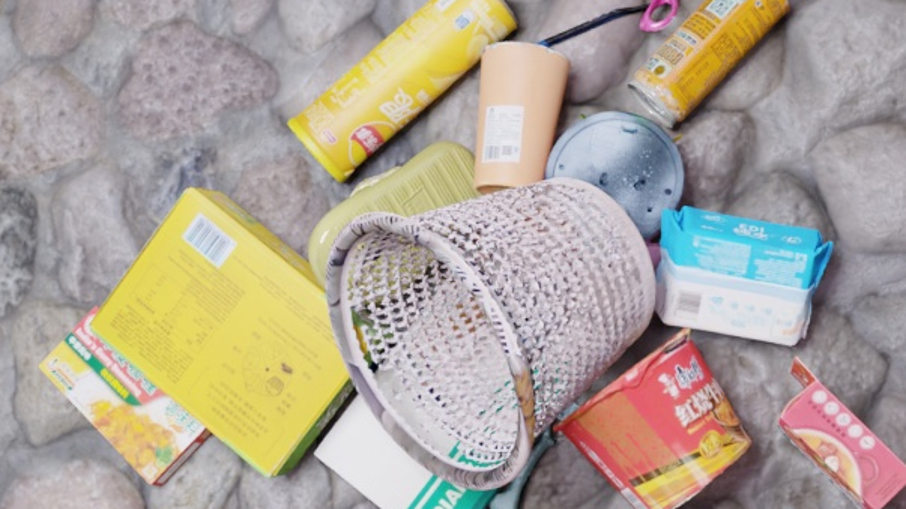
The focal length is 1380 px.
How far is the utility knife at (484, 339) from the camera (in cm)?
119.6
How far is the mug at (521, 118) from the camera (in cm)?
118.5
